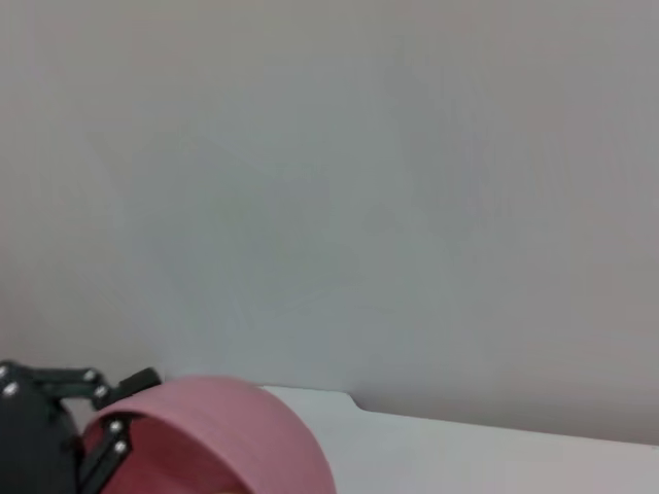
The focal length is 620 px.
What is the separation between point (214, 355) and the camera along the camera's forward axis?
787 millimetres

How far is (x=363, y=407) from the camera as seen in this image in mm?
653

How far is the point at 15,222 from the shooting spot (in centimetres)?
94.8

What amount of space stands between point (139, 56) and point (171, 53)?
1.92 inches

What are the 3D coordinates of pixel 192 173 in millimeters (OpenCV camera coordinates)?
(-150, -78, 647)

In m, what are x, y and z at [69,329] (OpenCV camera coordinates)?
(-0.427, 0.130, 1.006)

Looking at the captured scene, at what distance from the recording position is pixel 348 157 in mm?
516

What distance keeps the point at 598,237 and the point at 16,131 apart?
73.0 centimetres

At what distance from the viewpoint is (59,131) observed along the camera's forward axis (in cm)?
76.2

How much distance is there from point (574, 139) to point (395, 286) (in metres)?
0.205

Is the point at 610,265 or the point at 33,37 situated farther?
the point at 33,37

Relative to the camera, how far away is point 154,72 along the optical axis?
60.9 centimetres

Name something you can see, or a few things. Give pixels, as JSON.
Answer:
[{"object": "bowl", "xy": [228, 437]}]

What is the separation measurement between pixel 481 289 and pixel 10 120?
2.158 ft

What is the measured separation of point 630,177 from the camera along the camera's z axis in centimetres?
39.6

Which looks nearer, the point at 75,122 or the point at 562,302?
the point at 562,302

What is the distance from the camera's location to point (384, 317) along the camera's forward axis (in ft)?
1.891

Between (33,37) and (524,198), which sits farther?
(33,37)
